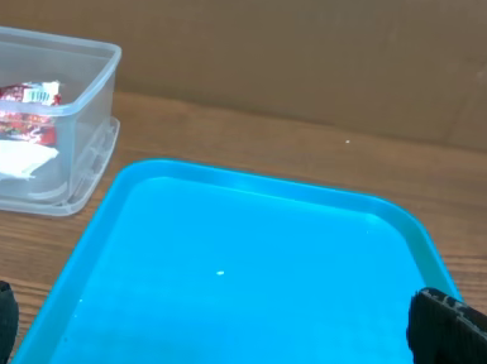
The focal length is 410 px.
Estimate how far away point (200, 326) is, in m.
0.28
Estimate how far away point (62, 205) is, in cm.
36.3
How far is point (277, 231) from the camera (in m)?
0.38
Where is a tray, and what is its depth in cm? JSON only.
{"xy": [243, 277], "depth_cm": 32.7}
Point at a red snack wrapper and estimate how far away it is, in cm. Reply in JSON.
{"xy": [15, 125], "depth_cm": 32.0}
